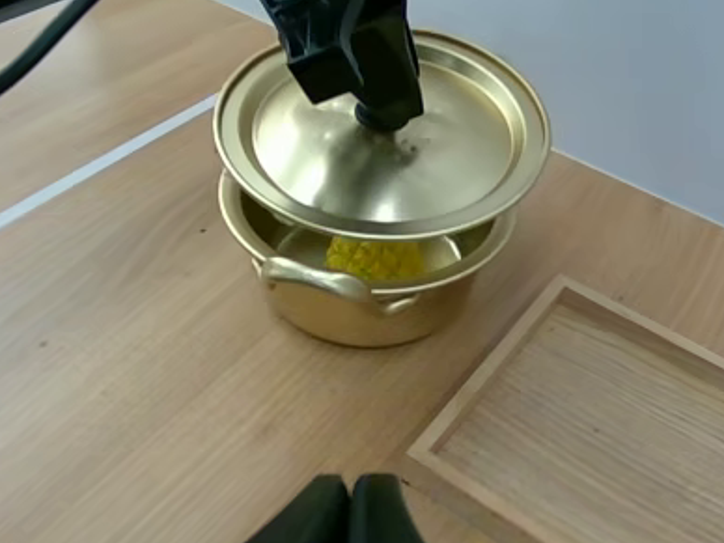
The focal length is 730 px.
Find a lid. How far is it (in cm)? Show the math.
Pixel: (441, 176)
Edge pixels: (223, 157), (545, 118)
Size in pixels = sqrt((545 - 223)**2 + (157 - 118)**2) = 324 px
Real size ~ 16.9 cm
Distance from the camera = focal length * real size / size in pixels = 730 * 16.9 / 324 = 38.1 cm
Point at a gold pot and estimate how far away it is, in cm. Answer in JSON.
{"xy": [366, 312], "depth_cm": 37.4}
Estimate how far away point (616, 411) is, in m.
0.396
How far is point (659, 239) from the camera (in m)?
0.514
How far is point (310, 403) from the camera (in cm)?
39.1
